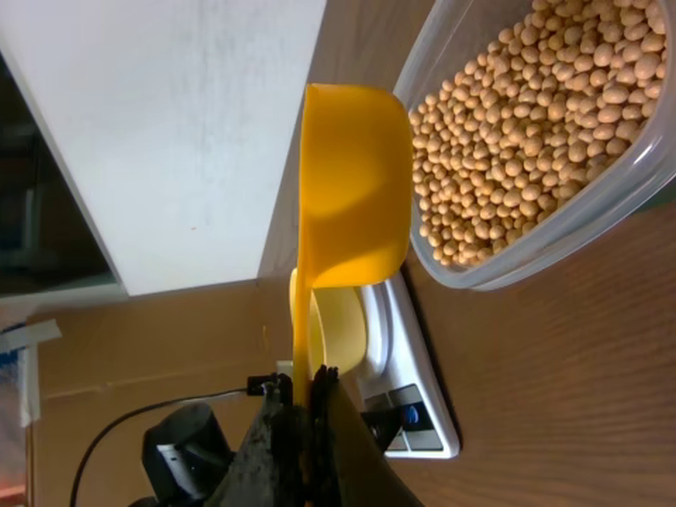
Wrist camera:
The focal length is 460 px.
Operator: What's the distance to the spot at pixel (507, 202) from the camera position?
Robot: 20.7 centimeters
Operator: Measured from the camera, is the spot at pixel (13, 383) farther than the spot at pixel (549, 348)?
Robot: yes
Operator: Tell me the distance from the viewpoint to the spot at pixel (571, 97).
Robot: 18.8 centimeters
Operator: Checking: how far is the spot at pixel (269, 311) from the spot at pixel (549, 348)?
Robot: 91.6 centimeters
Operator: Estimate depth: the spot at pixel (269, 311).
Robot: 113.6 centimeters
Operator: How far from the spot at pixel (31, 206) is the spot at pixel (571, 97)?
Robot: 135.7 centimeters
